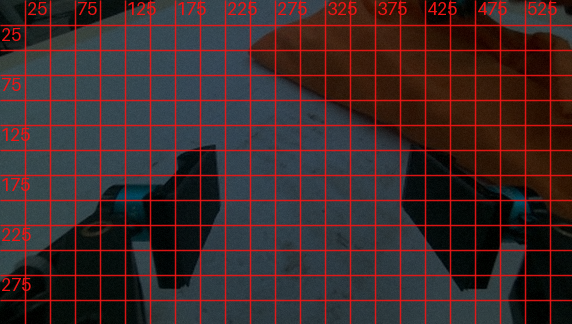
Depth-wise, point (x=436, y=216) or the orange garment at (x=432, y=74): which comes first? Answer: Point (x=436, y=216).
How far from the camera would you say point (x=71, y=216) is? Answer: 178 mm.
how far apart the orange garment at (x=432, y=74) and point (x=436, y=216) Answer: 171 mm.
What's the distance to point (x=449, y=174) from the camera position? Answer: 85 mm.
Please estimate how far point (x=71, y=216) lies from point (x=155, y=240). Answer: 144 mm.
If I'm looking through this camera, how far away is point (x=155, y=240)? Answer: 74 mm.
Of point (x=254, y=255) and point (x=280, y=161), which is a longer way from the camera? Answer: Point (x=280, y=161).
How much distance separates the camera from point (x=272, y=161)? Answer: 207 mm.
